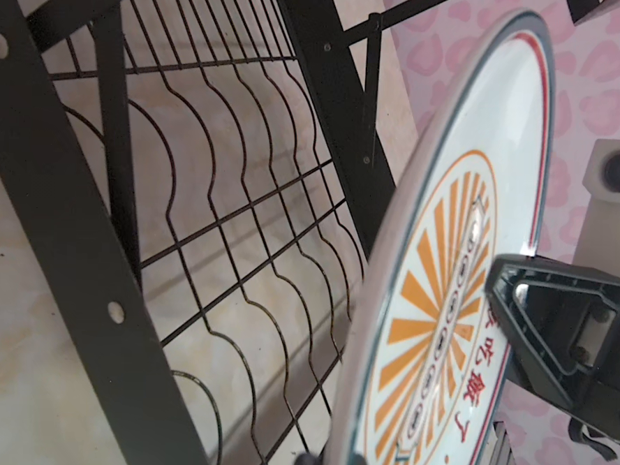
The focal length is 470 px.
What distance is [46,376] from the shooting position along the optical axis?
0.693ft

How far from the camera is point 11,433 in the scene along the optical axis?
0.196 metres

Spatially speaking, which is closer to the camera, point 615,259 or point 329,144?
point 615,259

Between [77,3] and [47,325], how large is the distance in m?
0.133

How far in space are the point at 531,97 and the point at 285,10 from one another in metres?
0.292

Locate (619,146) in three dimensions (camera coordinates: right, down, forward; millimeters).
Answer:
(168, -44, 246)

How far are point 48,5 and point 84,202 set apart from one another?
61mm

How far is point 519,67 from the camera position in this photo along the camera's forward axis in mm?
139

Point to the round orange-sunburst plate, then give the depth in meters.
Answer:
(436, 303), 0.147 meters

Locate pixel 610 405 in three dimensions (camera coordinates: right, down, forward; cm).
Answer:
(14.0, 7.5, 21.6)

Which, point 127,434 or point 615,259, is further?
point 615,259

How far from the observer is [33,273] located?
0.215 metres

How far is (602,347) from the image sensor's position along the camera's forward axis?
8.83 inches

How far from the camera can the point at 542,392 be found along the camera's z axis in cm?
22.6

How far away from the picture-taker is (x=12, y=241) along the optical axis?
21.0 cm

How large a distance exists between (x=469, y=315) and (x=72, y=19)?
17.0cm

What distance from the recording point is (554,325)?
0.768ft

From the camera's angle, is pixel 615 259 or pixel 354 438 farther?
pixel 615 259
